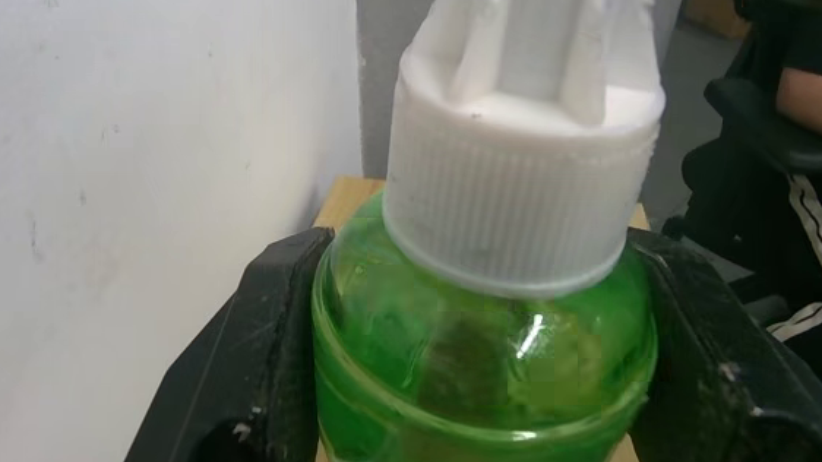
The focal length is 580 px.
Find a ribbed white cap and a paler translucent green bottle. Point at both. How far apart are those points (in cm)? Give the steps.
Ribbed white cap: pixel (528, 98), depth ≈ 5.8 cm
Paler translucent green bottle: pixel (487, 344), depth ≈ 6.2 cm
Difference in the image plane ≈ 2.6 cm
Depth difference = 6.2 - 5.8 = 0.4 cm
Distance = sqrt(difference in the image plane^2 + depth difference^2) = sqrt(2.6^2 + 0.4^2) = 2.6 cm
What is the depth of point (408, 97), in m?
0.06
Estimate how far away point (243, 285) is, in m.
0.07
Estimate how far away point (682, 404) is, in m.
0.06
